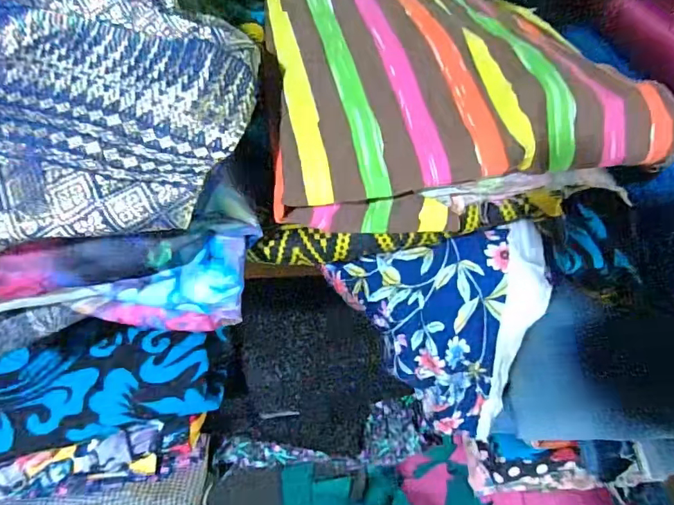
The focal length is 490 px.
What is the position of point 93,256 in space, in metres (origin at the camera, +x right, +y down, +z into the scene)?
(-0.098, 0.001, 0.202)

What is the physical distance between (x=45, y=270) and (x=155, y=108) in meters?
0.082

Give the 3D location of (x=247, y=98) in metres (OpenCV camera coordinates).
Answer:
(-0.037, -0.064, 0.199)

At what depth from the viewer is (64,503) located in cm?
37.7

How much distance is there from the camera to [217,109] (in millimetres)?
190

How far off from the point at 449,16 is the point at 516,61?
5.3cm

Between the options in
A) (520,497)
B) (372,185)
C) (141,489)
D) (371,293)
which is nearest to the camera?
(372,185)

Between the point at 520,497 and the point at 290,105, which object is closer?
the point at 290,105

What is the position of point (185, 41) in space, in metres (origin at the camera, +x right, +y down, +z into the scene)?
(-0.061, -0.086, 0.195)

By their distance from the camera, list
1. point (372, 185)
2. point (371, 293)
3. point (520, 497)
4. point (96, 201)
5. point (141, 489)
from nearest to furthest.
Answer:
point (96, 201) → point (372, 185) → point (371, 293) → point (141, 489) → point (520, 497)

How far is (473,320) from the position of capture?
252 mm

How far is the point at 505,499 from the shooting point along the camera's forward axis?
645 mm

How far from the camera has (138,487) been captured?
38.6cm

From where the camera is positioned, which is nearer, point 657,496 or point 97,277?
point 97,277

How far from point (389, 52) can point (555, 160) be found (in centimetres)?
9.2

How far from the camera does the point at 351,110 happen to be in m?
0.211

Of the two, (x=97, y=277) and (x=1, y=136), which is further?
(x=97, y=277)

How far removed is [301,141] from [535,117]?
103 mm

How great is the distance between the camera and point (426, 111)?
20.9cm

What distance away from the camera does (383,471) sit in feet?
2.246

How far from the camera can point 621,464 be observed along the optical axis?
339 mm

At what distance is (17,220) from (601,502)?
0.730m

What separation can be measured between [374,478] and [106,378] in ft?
1.544
